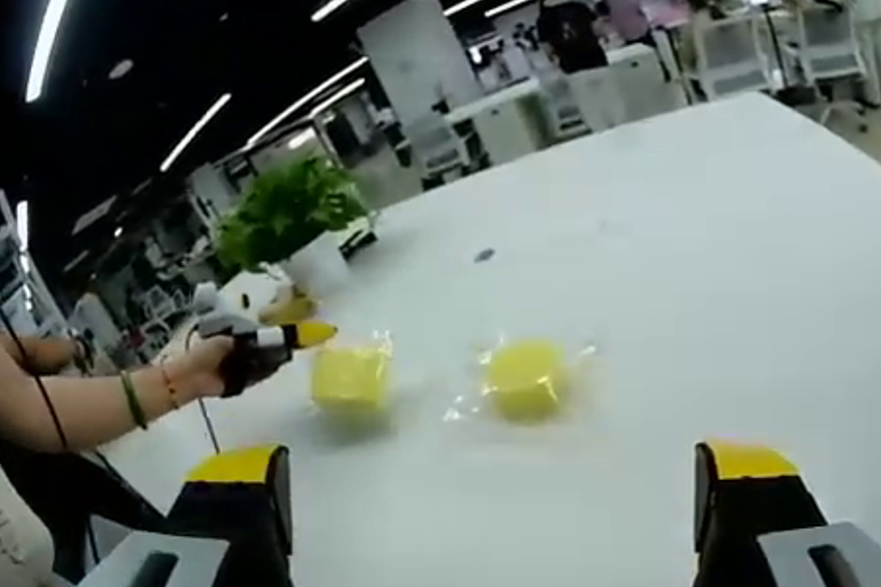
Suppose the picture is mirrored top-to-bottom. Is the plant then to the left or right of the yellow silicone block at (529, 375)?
left
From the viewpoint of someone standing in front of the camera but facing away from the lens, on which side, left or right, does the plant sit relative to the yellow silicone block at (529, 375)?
left
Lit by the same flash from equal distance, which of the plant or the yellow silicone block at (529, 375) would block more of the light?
the plant
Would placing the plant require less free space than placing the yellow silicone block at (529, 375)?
no
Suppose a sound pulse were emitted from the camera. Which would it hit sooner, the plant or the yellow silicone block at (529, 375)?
the yellow silicone block
